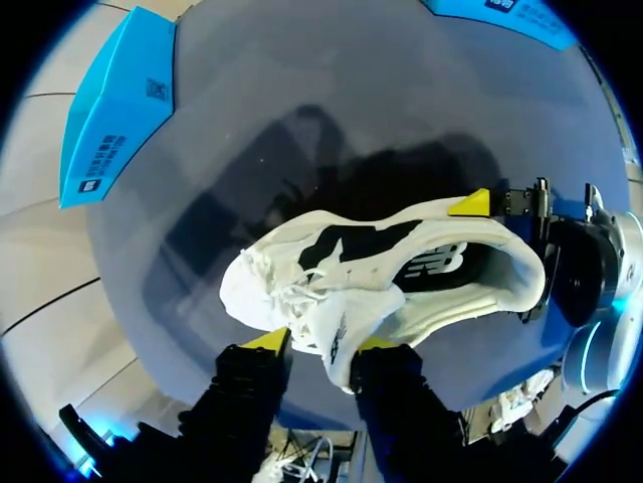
[request] What's the length of the vector from pixel [444, 386] to pixel [382, 108] (inches)?
[reply] 15.4 in
[request] Pixel [444, 386] and pixel [343, 258]: which of them is farther from the lens?
[reply] pixel [444, 386]
[request] Depth to pixel [493, 166], please. Use inches.
[reply] 6.4 in
[request] What's the z-distance of pixel [312, 403] from the camera (inches)?
[reply] 11.6 in
[request] I'd like the distance from the camera to pixel [292, 82]. Use inches.
[reply] 7.3 in
[request] How far is pixel [382, 108] from me, looking through this camera (inches)?
[reply] 7.0 in
